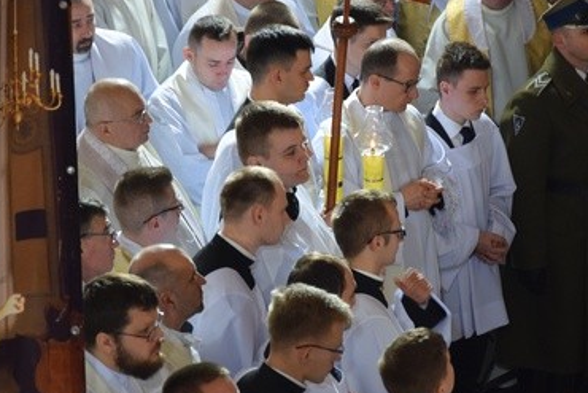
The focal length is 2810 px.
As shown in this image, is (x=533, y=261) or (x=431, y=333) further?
(x=533, y=261)

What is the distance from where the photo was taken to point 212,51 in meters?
10.9

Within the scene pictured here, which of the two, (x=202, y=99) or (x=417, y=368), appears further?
(x=202, y=99)

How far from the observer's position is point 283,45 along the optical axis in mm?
10402

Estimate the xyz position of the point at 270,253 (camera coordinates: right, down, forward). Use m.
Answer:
(-0.08, 0.20, 9.62)

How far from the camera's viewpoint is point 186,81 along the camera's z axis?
36.6ft

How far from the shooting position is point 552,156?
38.4 feet

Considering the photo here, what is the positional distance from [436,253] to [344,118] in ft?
2.50

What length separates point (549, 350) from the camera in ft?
39.2

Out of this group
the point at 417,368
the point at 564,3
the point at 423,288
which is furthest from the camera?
the point at 564,3

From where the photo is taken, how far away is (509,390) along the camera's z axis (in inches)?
510

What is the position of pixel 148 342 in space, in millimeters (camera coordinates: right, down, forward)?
(-382, 384, 7409)

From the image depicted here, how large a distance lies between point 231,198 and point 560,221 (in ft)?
11.0

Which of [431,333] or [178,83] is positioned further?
[178,83]

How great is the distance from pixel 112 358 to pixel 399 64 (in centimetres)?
349

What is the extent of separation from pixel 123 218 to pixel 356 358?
35.3 inches

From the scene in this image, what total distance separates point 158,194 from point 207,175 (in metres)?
1.86

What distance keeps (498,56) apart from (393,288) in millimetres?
3290

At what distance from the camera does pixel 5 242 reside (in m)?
5.01

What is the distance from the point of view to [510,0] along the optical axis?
42.8ft

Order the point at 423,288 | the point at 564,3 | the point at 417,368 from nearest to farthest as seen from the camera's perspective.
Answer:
the point at 417,368, the point at 423,288, the point at 564,3

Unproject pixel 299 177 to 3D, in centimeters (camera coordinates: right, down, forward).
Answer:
(2, -6, 955)

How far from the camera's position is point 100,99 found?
31.1 ft
